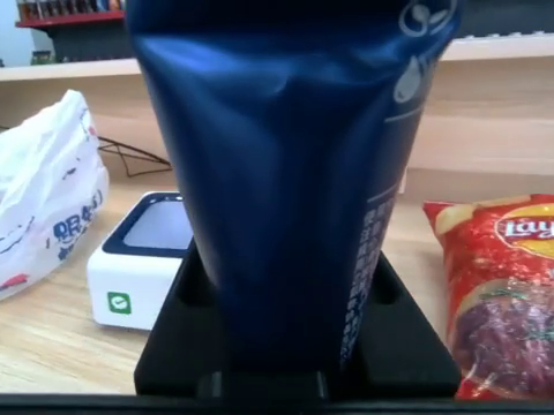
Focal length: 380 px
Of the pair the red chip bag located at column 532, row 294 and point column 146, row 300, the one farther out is point column 146, row 300.
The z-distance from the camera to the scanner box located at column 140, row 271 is 24.9 centimetres.
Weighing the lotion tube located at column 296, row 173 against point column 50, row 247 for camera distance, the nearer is the lotion tube located at column 296, row 173.
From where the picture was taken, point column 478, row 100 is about 48.8 centimetres away.
